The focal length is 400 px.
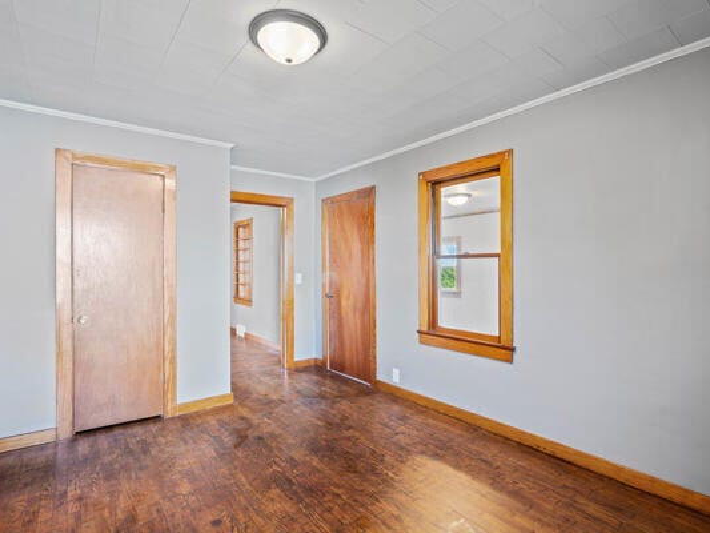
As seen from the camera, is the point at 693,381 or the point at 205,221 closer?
the point at 693,381

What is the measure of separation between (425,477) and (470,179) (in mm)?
2410

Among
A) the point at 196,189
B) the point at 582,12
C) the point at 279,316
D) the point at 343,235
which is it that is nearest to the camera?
the point at 582,12

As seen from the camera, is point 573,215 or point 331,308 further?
point 331,308

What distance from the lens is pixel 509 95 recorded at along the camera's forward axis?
2812mm

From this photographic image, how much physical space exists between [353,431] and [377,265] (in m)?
1.78

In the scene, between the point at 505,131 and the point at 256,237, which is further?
the point at 256,237

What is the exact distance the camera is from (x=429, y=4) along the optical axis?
184 centimetres

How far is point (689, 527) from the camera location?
2.04 meters

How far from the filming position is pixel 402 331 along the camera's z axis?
160 inches

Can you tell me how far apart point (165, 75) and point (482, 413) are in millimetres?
3398

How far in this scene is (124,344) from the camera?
11.1ft

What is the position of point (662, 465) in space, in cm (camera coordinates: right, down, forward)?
(180, 116, 231)

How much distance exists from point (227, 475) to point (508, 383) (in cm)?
213

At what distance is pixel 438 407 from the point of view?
365cm

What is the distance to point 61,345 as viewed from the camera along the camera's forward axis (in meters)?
3.10

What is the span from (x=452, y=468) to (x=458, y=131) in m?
2.68

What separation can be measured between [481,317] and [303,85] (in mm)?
2413

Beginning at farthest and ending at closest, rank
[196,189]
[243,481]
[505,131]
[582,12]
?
1. [196,189]
2. [505,131]
3. [243,481]
4. [582,12]

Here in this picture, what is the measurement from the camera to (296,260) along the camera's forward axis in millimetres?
5263

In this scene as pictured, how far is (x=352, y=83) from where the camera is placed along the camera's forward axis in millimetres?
2619

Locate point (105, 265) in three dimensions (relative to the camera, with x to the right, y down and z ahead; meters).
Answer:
(-2.08, -0.01, 3.31)

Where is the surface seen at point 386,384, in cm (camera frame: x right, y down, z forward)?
(34, 126, 423)
